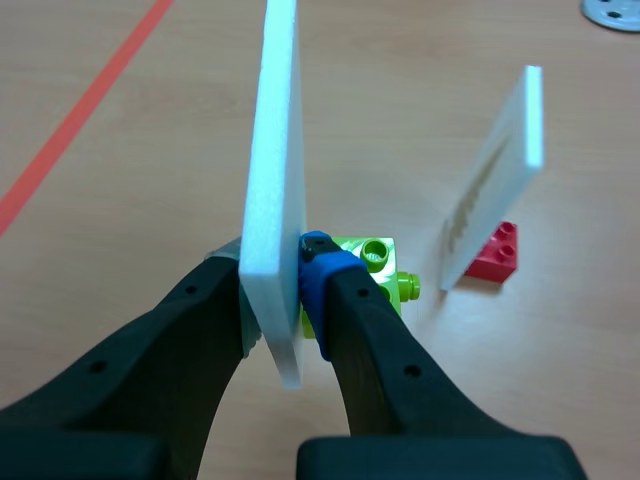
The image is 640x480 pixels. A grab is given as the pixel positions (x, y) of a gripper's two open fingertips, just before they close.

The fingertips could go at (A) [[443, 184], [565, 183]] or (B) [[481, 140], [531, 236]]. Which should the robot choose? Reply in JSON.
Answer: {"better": "A", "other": "finger_hits_object"}

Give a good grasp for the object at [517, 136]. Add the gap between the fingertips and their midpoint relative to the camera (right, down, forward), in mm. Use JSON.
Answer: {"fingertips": [[463, 151], [546, 167]], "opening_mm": 36, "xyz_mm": [79, -35, 173]}

